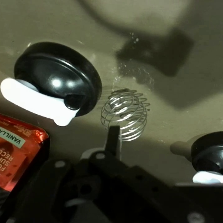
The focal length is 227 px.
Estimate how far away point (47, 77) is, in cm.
23.5
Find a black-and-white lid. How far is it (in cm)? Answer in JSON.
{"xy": [57, 77], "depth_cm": 23.5}
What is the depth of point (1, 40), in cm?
24.1
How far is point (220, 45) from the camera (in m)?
0.206
